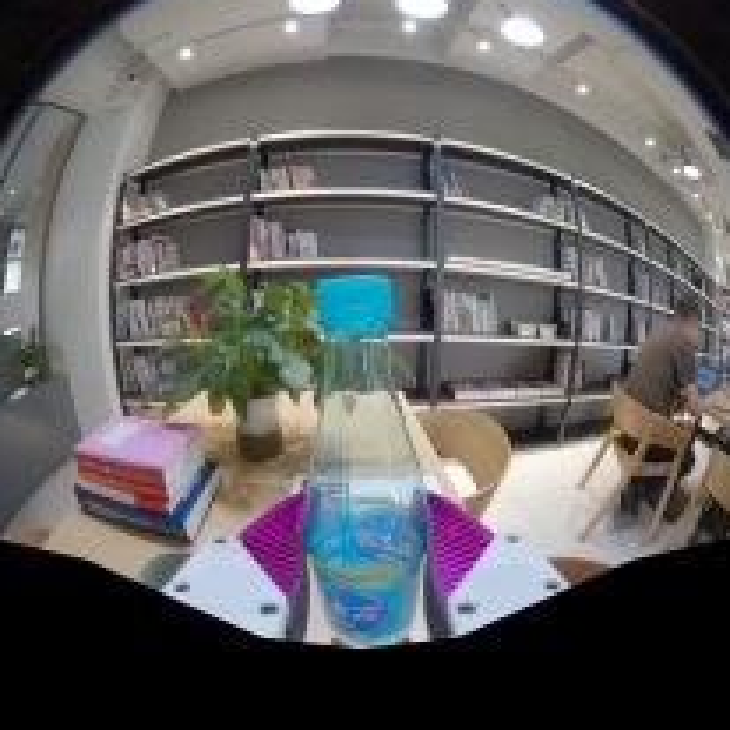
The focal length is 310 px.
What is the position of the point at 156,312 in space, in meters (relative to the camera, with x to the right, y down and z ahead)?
(-1.379, -0.358, 1.685)

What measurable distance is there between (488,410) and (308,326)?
6.480 ft

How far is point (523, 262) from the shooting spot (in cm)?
190.2

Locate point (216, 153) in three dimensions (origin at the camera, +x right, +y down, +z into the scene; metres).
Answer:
(-0.940, -1.361, 1.440)

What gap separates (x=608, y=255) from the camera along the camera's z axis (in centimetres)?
187.7

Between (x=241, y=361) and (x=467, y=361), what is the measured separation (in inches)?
74.25

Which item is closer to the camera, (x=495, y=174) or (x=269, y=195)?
(x=269, y=195)

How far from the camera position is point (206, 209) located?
60.70 inches

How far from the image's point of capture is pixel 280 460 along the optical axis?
1.851ft

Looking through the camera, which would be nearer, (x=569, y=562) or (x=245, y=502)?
(x=569, y=562)

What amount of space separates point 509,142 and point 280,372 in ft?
8.25

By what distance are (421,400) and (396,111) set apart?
2.07 meters

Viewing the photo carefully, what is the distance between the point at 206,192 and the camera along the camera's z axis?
1.68m

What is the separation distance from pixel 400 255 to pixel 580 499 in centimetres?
188.4

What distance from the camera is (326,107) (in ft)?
5.28

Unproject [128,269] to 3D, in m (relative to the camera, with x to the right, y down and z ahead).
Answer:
(-1.624, -0.665, 1.570)

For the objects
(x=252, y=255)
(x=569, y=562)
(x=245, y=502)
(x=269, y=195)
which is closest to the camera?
(x=569, y=562)

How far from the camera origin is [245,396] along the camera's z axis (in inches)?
16.36

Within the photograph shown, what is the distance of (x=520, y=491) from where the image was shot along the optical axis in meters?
1.51

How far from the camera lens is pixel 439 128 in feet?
5.54

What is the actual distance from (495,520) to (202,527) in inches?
55.74

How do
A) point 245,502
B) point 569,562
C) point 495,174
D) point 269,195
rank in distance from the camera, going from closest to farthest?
point 569,562
point 245,502
point 269,195
point 495,174

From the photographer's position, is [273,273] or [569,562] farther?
[273,273]
